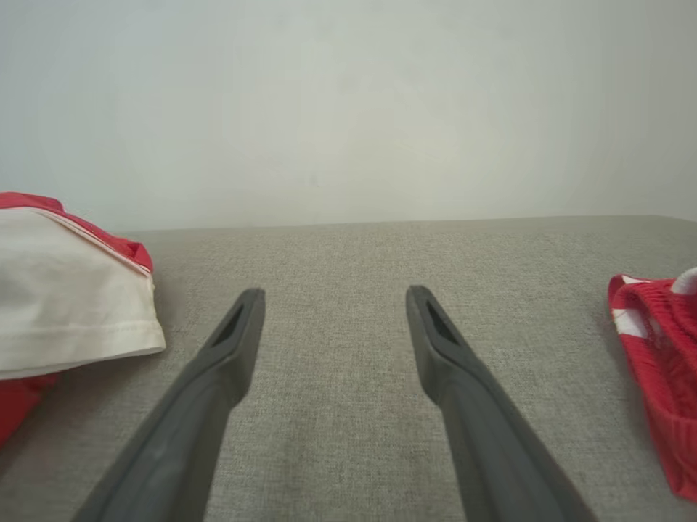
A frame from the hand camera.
(1) From where this photo was taken, how far away is the garment near (x=27, y=304)? (in centimeters) Roughly is fine. Format: JSON
Solution: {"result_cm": 15}
(2) From where this photo was taken, how far away is the spot at pixel (x=498, y=305)? (in centimeters) Roughly is fine. Format: JSON
Solution: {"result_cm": 22}
(3) From where this photo was taken, how far away is the spot at pixel (x=30, y=114)? (in centimeters) Roughly is fine. Format: JSON
Solution: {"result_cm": 46}
(4) From where this photo was taken, how far away is the spot at pixel (x=208, y=293)? (in centimeters) Roughly is fine. Format: JSON
Solution: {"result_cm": 26}
(5) From where this photo was taken, how far away is the spot at pixel (x=380, y=249)? (in centimeters) Roughly is fine. Format: JSON
Solution: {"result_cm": 30}
(6) From where this photo was taken, how far away is the spot at pixel (x=217, y=164)? (in centimeters) Roughly is fine. Format: JSON
Solution: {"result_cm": 47}
(7) Who's closer to the camera, the spot at pixel (x=612, y=480) or the spot at pixel (x=181, y=398)? Format: JSON
Solution: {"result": "spot at pixel (x=181, y=398)"}
